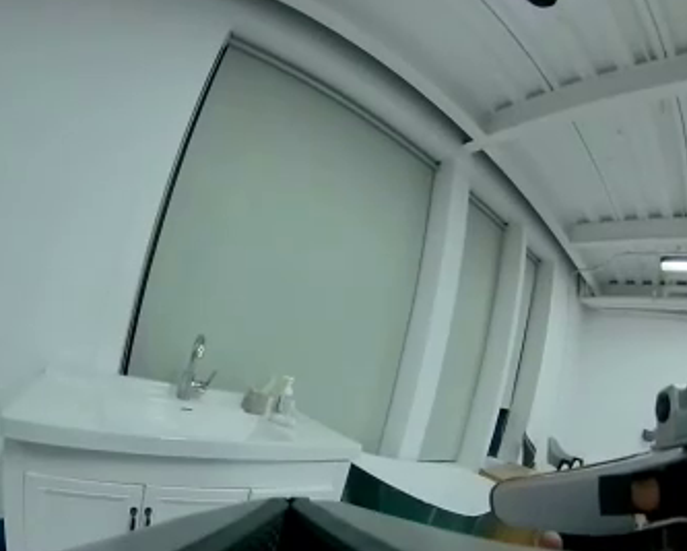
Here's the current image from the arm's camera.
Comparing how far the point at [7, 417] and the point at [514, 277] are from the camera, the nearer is the point at [7, 417].
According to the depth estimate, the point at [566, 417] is 10.9 ft from the camera.
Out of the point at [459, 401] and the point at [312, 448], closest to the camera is the point at [312, 448].
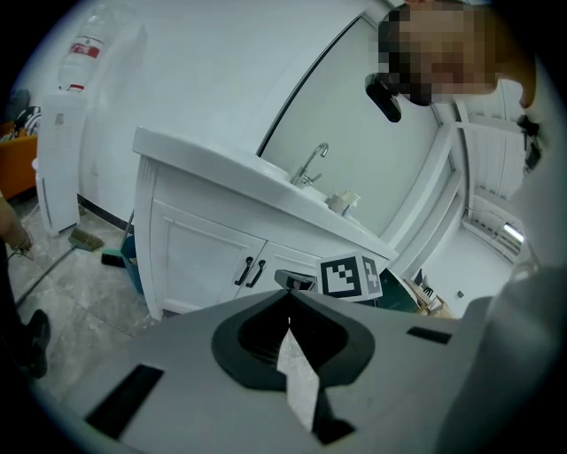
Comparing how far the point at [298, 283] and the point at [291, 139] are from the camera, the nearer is the point at [298, 283].
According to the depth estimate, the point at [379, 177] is 3.3 ft from the camera.
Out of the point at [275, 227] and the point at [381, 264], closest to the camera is the point at [275, 227].
